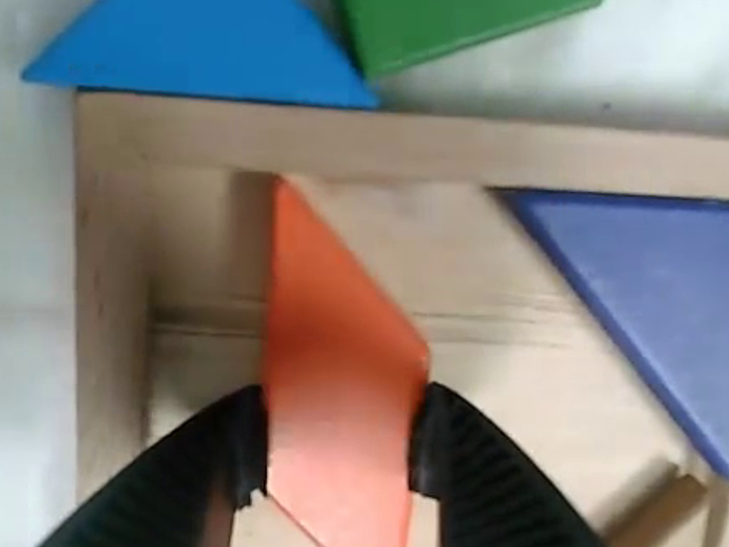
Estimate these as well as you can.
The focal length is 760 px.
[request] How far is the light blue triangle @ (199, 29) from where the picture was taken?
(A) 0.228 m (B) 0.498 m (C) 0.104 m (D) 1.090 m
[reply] (C)
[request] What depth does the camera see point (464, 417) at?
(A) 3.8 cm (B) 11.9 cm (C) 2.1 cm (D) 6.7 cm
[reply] (B)
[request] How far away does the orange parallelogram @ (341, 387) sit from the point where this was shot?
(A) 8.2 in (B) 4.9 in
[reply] (B)
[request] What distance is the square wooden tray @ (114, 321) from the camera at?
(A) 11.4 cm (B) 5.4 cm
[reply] (A)
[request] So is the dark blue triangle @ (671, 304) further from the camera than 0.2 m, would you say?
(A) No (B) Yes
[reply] (A)
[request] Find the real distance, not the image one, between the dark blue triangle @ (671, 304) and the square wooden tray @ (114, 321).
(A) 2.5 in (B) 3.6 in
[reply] (B)
